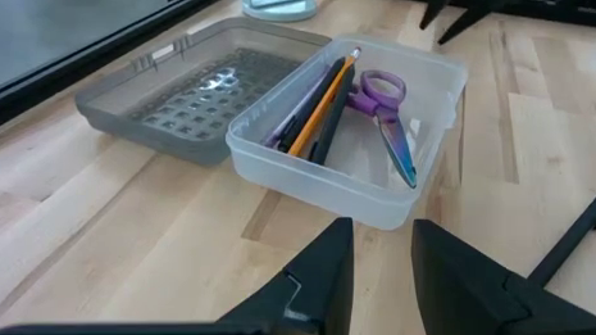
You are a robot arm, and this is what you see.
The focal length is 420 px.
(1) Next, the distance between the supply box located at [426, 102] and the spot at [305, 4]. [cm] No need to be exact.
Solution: 28 centimetres
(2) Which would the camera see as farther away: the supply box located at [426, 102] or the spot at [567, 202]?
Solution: the supply box located at [426, 102]
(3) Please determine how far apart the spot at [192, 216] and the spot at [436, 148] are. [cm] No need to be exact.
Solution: 17 centimetres
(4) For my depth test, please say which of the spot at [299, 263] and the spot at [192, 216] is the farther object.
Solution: the spot at [192, 216]
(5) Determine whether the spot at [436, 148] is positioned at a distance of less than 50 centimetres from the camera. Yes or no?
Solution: yes
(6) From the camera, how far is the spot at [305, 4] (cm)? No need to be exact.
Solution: 58 centimetres
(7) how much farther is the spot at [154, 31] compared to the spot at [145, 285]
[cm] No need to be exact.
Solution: 27 centimetres
